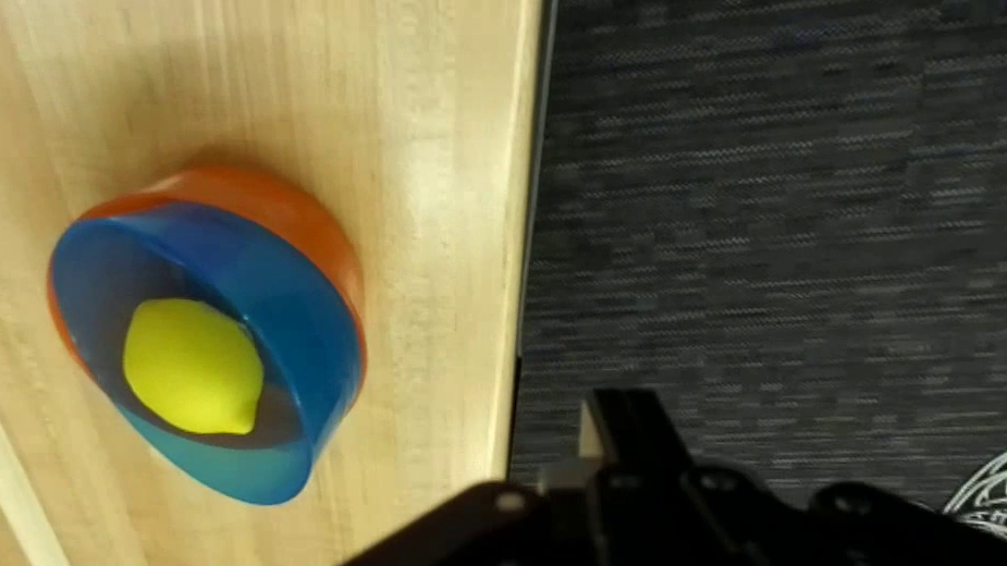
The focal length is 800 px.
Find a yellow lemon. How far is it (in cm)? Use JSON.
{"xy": [192, 365], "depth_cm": 29.3}
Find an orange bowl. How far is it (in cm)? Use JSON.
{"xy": [268, 196], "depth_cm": 27.9}
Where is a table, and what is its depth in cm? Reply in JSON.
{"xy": [427, 292], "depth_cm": 32.4}
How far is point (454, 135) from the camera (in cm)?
28.1
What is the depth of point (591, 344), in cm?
164.3
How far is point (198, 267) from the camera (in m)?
0.238
